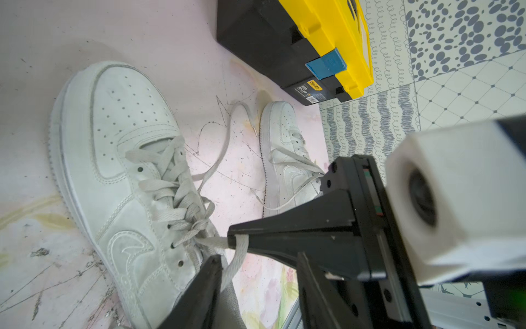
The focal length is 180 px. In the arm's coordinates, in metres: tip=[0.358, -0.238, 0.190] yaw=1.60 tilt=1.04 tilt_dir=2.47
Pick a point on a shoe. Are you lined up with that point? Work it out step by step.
Shoe: pixel (141, 213)
Spot straight below the gripper: (190, 246)
Error right in the image ≈ -0.027 m
Error up in the image ≈ 0.023 m
Image right, in the arm's axes = (cos(yaw), sin(yaw)) = (cos(1.60), sin(1.60)) = (-0.029, 1.000)
Image up, in the arm's axes = (-sin(yaw), cos(yaw)) = (-1.000, -0.029)
Move = error right · image right + error up · image up = -0.027 · (-0.029, 1.000) + 0.023 · (-1.000, -0.029) = (-0.022, -0.028) m
New position = tip + move = (0.358, -0.238) + (-0.022, -0.028) = (0.336, -0.266) m
Distance to move = √((-0.022)² + (-0.028)²) = 0.036 m
Lined up (within 0.02 m)? 0.036 ≥ 0.02, so no
